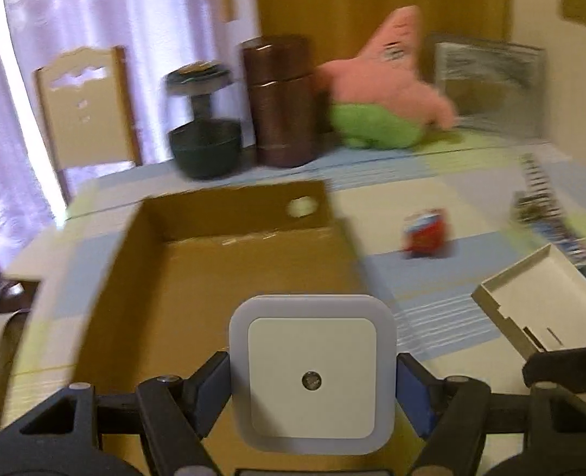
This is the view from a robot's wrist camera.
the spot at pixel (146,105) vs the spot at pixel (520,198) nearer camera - the spot at pixel (520,198)
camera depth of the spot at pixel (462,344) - 0.321 metres
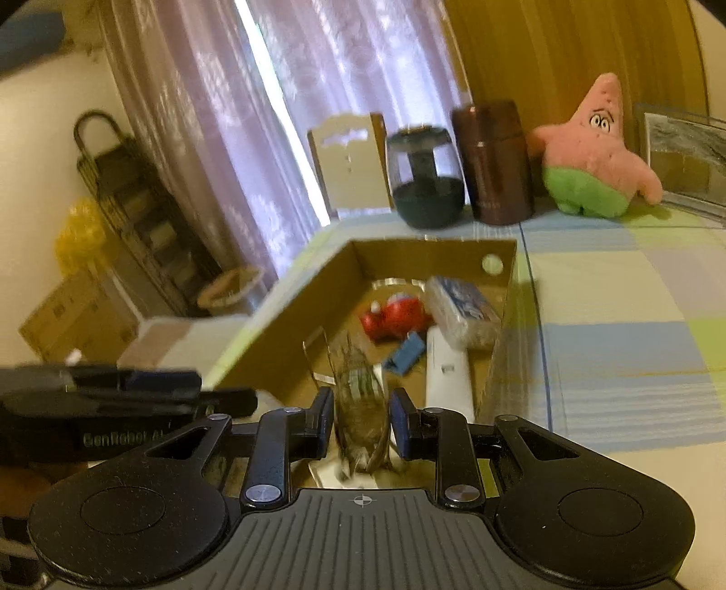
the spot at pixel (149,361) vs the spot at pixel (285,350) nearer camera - the spot at pixel (285,350)
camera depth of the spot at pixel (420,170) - 0.505 metres
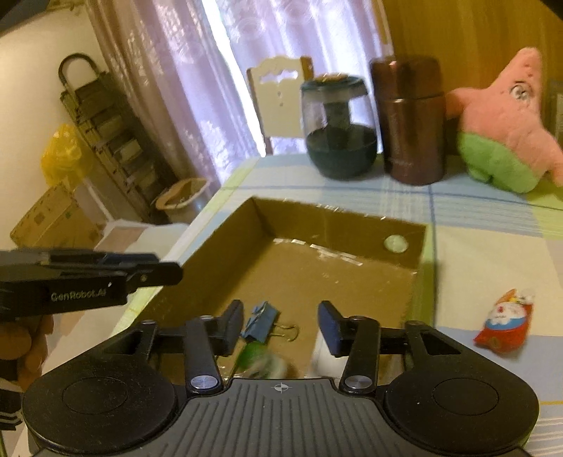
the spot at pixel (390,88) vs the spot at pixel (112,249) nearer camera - the spot at pixel (390,88)
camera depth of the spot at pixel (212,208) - 0.464 metres
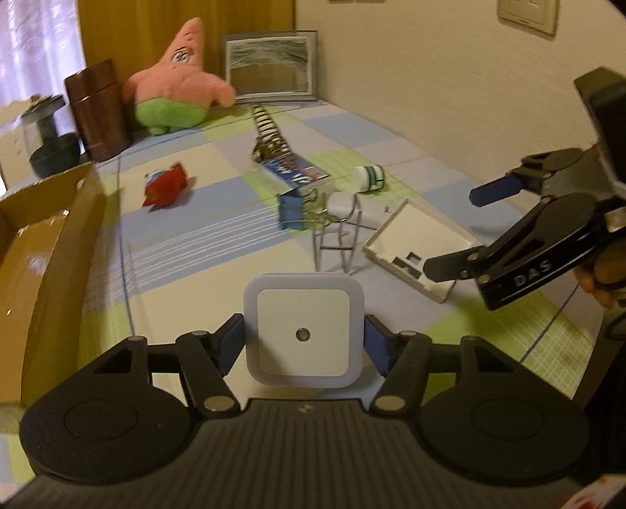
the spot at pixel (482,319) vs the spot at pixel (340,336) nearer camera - the spot at pixel (340,336)
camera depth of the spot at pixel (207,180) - 0.373 metres
